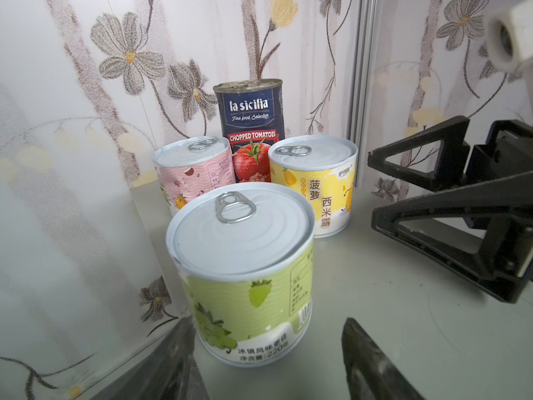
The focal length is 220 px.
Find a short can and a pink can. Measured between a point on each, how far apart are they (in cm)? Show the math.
Short can: at (241, 235), depth ≈ 10.6 cm
Pink can: at (192, 163), depth ≈ 19.1 cm
Difference across the image ≈ 6.8 cm
Depth difference = 19.1 - 10.6 = 8.5 cm
Distance = √(difference across the image² + depth difference²) = √(6.8² + 8.5²) = 10.9 cm
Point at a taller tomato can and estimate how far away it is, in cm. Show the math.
Location: (250, 100)
Edge pixels: (222, 132), (284, 129)
Span in pixels = √((284 - 222)² + (132 - 129)²) = 62 px
Real span ≈ 6.6 cm
Distance = focal length × real span / span in pixels = 220 × 6.6 / 62 = 23.4 cm
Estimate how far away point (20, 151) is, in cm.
29.8
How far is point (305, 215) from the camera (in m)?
0.117
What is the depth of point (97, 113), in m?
0.338
